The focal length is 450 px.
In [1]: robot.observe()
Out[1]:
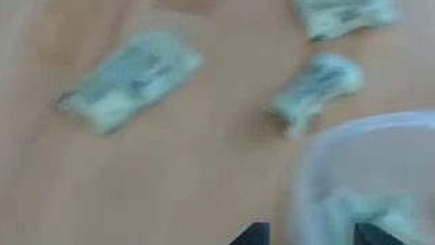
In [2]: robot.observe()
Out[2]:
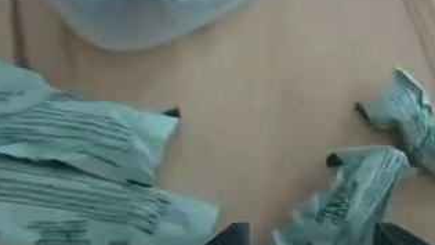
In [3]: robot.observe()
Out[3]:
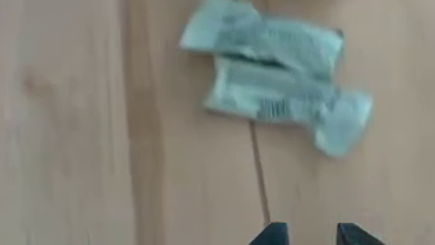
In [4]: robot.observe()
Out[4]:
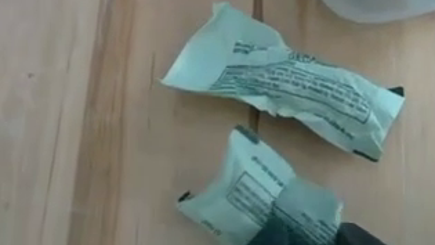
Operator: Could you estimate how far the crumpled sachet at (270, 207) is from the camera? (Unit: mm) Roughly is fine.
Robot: 102 mm
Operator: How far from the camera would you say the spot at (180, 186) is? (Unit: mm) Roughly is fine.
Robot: 115 mm
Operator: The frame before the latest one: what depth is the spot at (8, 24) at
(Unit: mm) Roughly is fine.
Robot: 190 mm
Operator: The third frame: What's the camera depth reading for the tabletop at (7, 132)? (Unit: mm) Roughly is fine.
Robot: 172 mm
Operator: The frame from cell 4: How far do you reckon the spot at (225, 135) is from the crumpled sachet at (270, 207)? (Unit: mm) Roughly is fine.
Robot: 25 mm
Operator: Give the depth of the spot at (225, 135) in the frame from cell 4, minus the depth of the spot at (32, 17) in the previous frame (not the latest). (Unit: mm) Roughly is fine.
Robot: -72 mm
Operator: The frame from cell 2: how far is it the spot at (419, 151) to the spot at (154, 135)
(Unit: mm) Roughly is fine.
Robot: 70 mm
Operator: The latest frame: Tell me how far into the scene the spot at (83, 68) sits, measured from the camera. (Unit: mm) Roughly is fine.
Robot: 129 mm
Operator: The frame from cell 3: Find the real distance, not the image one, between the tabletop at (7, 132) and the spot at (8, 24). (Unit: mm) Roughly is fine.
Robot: 45 mm
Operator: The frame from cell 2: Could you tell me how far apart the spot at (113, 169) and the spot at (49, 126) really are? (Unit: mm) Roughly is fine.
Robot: 18 mm
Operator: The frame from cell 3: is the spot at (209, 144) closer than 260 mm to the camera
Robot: Yes
